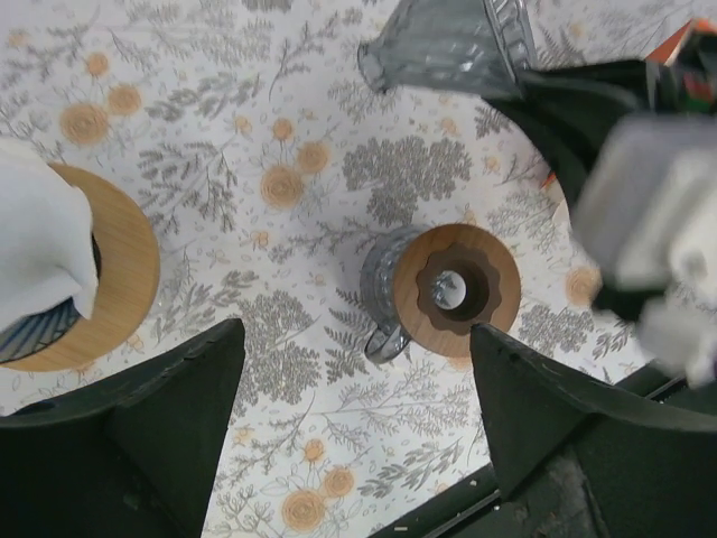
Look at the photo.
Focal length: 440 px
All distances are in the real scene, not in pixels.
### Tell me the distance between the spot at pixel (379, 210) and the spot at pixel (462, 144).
11.1 centimeters

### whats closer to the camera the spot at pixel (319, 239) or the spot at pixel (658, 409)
the spot at pixel (658, 409)

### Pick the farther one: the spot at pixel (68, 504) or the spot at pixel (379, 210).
the spot at pixel (379, 210)

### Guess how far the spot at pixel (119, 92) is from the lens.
39.2 centimeters

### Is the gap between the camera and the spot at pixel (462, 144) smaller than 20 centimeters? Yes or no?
no

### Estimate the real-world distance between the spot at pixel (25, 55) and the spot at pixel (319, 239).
30.4 centimeters

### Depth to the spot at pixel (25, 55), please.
38.1 centimeters

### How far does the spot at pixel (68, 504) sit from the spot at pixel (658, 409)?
9.7 centimeters

